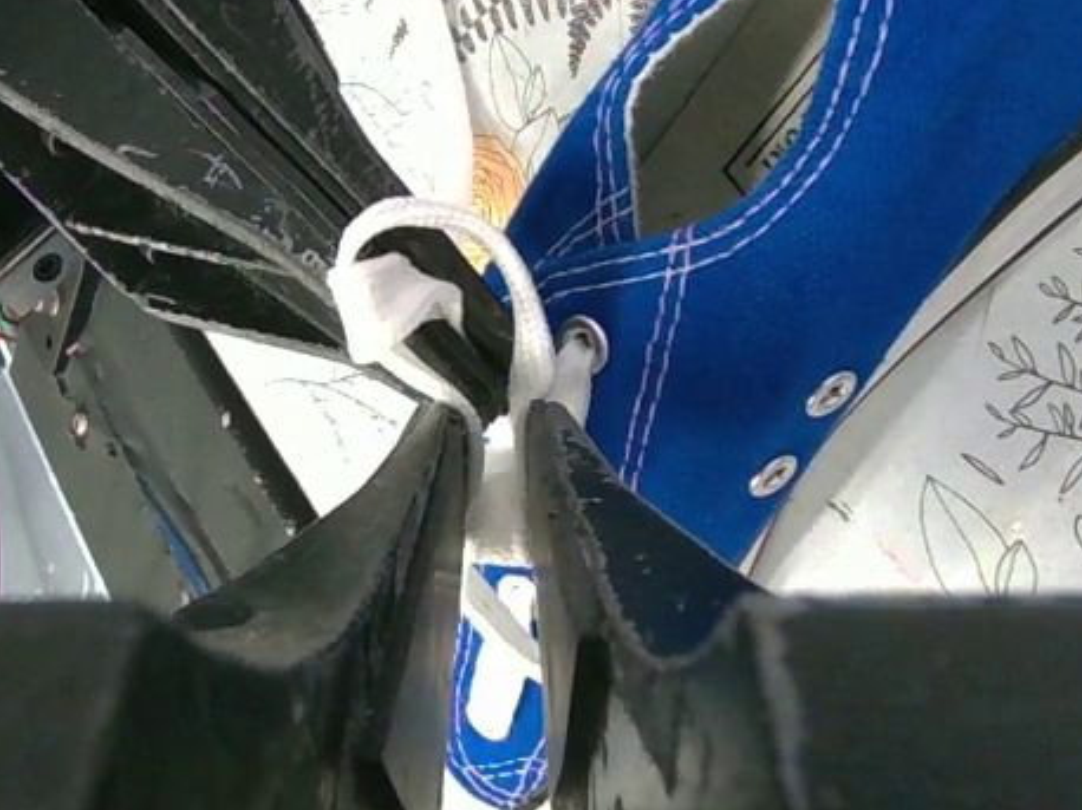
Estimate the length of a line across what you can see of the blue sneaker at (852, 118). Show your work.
True size ≈ 6.4 cm
Edges: (658, 3), (1042, 231)
Size in pixels = √((1042 − 658)² + (231 − 3)²) = 447 px
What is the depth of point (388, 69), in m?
0.280
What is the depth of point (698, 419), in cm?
15.0
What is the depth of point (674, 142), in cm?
15.6
